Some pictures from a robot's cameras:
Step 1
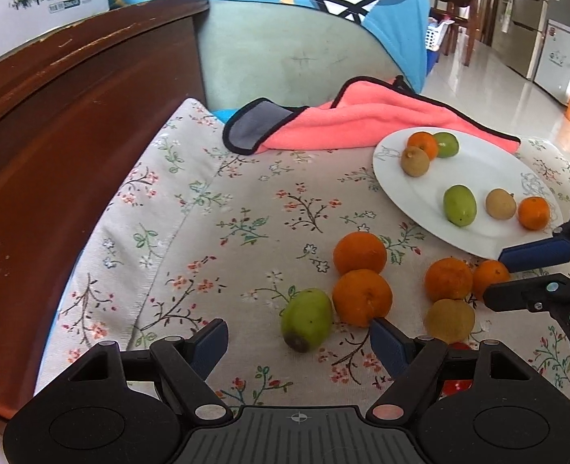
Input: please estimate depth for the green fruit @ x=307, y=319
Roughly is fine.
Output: 15cm
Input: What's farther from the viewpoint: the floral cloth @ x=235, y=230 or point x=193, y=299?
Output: The floral cloth @ x=235, y=230
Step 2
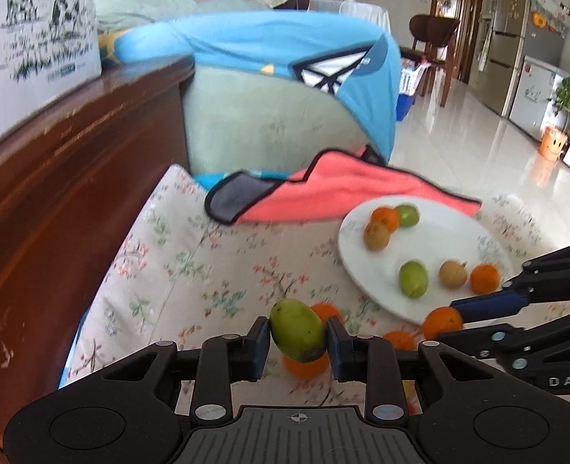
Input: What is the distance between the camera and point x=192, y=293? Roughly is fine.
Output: 27cm
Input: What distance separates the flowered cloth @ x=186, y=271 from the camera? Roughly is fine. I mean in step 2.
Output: 29cm
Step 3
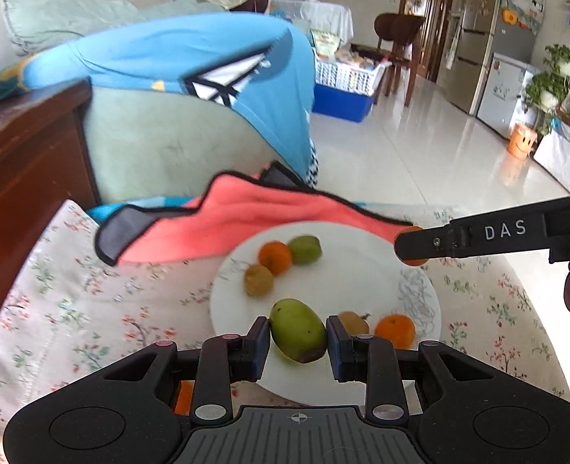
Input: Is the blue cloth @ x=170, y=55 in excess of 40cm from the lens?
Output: No
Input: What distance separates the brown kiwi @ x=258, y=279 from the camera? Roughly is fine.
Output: 26cm
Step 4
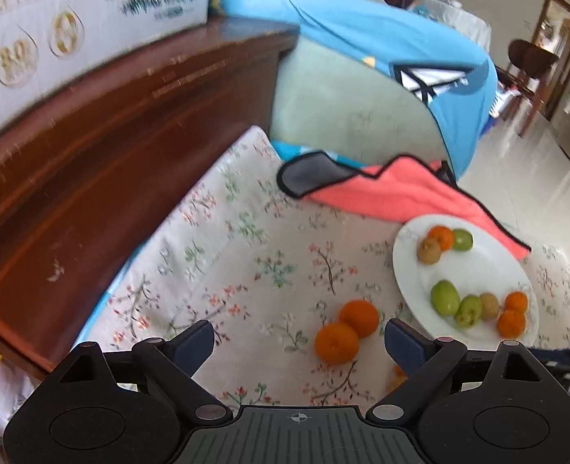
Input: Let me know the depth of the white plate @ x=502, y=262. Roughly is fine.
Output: 32cm
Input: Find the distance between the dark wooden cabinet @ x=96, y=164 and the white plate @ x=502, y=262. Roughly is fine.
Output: 44cm
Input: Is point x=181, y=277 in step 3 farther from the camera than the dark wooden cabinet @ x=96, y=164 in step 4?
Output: Yes
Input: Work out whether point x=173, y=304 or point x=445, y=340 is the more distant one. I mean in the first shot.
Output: Point x=173, y=304
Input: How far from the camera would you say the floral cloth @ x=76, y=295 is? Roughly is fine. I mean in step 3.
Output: 26cm
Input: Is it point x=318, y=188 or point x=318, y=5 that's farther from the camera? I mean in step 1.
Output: Point x=318, y=5
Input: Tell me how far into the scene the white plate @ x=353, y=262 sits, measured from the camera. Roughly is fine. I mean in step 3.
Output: 31cm
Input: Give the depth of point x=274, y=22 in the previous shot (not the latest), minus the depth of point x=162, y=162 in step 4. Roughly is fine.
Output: 5cm
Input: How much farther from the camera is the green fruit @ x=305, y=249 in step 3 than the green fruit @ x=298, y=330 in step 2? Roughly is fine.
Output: 15cm
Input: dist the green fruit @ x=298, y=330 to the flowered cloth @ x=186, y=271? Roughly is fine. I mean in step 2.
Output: 19cm
